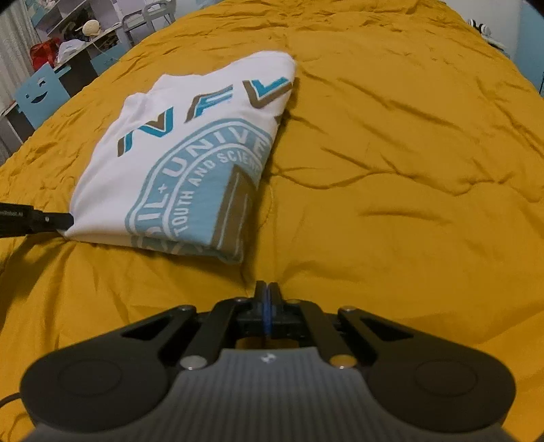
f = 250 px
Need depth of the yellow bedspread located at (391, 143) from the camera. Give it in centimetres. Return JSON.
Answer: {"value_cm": 20.3}
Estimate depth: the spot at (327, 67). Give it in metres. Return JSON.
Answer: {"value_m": 0.320}
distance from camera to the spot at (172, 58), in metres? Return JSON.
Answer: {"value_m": 0.594}
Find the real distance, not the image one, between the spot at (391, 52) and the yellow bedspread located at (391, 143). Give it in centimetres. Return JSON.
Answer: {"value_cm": 31.6}
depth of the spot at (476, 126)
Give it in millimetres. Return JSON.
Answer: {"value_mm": 200}
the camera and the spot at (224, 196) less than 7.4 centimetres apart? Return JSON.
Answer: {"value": false}
